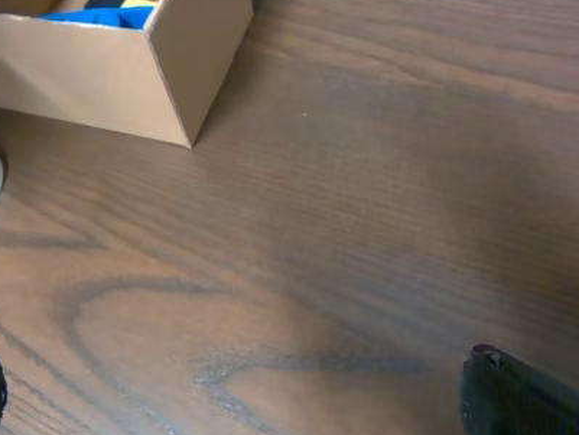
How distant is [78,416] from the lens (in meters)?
0.237

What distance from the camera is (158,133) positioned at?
309 mm

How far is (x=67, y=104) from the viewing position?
0.309 metres

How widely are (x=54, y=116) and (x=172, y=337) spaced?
19.5 centimetres

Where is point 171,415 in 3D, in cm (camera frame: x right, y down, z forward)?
(-6.2, 10.3, 23.7)

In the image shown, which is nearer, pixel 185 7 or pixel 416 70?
pixel 185 7

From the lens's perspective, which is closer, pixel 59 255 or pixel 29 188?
pixel 59 255

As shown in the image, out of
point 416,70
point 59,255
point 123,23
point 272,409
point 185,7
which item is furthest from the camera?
point 416,70

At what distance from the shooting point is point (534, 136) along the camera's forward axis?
1.001 feet

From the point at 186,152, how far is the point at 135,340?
12.8 cm

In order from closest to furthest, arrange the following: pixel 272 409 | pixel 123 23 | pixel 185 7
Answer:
pixel 272 409
pixel 185 7
pixel 123 23

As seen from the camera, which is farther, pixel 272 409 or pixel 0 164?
pixel 0 164

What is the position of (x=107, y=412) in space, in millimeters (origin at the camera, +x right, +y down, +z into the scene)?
(-96, 103, 238)

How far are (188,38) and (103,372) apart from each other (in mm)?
198

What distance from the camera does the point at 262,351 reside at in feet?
0.821

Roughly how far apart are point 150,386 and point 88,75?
18.5 cm

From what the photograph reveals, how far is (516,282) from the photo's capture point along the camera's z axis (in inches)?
10.36

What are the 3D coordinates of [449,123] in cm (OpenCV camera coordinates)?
(10.0, -6.0, 31.2)

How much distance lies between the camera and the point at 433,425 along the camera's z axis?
9.15 inches

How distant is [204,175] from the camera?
30.3 centimetres

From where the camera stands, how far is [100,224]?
290 millimetres

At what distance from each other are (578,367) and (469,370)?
0.594ft

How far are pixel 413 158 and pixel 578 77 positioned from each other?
0.401ft
